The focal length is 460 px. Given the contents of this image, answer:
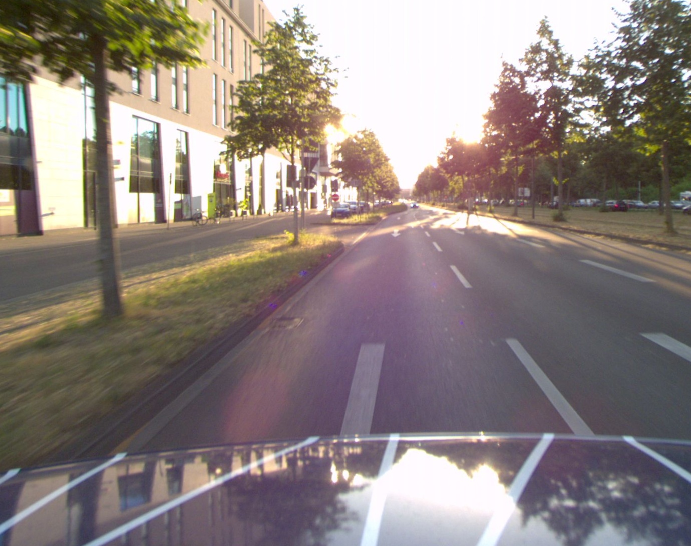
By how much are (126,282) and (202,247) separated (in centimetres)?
767

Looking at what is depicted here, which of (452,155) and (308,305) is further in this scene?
(452,155)

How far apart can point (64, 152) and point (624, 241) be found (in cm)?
2479

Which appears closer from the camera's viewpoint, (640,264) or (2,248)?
(640,264)

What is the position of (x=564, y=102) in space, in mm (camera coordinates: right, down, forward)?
(11137, -8520, 20954)

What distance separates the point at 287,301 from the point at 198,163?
32571 mm

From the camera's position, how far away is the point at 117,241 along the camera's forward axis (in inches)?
815

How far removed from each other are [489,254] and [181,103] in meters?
28.8

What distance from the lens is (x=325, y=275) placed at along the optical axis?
10.9 meters

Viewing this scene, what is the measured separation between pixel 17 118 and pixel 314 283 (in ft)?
60.5

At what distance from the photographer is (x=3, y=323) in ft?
25.0

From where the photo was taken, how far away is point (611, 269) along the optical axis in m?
9.43

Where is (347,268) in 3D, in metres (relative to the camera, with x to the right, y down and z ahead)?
(0.14, -0.15, 11.58)

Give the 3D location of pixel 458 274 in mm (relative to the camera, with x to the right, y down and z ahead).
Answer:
(2578, 0, 10002)

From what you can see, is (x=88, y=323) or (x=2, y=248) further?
(x=2, y=248)

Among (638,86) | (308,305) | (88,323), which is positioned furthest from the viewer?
(638,86)

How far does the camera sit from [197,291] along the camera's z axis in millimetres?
8422

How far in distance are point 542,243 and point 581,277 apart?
22.3ft

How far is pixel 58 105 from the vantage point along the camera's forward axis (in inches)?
882

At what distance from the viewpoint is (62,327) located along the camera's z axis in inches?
268

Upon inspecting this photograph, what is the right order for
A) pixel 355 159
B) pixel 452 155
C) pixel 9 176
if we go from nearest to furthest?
pixel 9 176, pixel 355 159, pixel 452 155

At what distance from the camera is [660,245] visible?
474 inches

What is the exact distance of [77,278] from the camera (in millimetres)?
11831
